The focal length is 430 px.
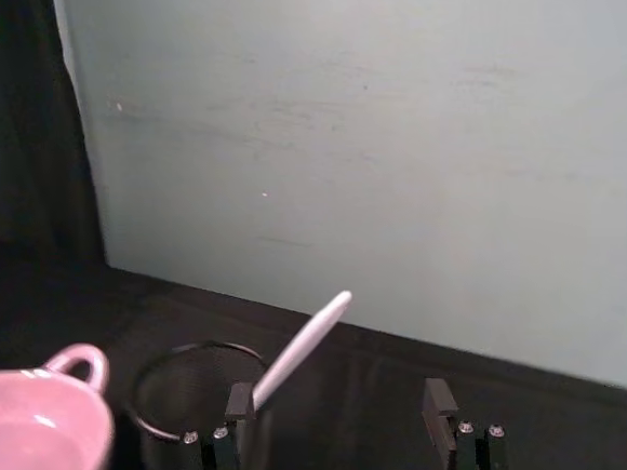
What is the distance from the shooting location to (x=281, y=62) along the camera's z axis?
0.716 meters

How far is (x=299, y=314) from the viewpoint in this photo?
0.512 metres

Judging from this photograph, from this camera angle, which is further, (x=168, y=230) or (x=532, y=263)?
(x=168, y=230)

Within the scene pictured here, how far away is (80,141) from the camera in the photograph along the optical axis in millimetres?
867

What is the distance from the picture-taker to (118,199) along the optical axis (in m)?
0.934

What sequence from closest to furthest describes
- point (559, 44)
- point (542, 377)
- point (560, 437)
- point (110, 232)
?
point (560, 437), point (542, 377), point (559, 44), point (110, 232)

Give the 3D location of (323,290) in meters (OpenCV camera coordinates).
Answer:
(0.020, 0.110, 0.850)

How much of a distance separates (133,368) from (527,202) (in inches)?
23.78

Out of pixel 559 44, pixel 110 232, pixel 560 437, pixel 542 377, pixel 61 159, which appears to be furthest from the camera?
pixel 110 232

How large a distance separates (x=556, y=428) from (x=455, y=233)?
394 millimetres

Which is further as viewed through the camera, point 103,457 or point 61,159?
point 61,159

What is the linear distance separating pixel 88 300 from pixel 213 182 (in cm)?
38.1

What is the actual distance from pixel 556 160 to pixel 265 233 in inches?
20.29

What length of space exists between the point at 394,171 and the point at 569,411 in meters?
0.439

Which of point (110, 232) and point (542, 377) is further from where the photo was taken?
point (110, 232)

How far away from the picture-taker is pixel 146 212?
0.922 meters

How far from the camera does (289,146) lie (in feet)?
2.511

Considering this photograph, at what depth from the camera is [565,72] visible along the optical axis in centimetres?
59.5

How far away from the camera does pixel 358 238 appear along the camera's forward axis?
78.5 cm

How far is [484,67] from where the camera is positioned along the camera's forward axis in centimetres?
62.5

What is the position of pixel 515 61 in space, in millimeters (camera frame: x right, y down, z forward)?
(289, -249, 610)

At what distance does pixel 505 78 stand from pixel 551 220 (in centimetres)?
23.3

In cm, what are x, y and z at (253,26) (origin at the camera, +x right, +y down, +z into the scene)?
(-10.0, -34.8, 70.8)
